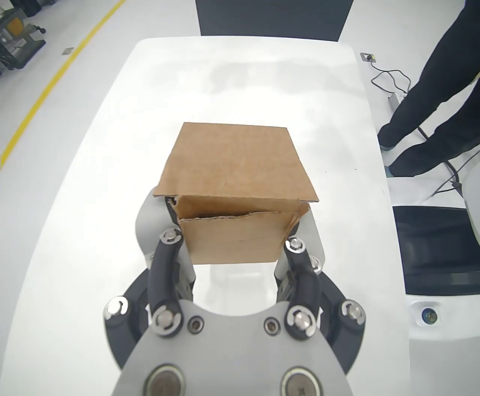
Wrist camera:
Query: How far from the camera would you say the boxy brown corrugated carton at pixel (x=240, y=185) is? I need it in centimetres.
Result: 9.3 centimetres.
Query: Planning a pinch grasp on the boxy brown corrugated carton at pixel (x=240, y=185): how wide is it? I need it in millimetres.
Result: 82 millimetres.
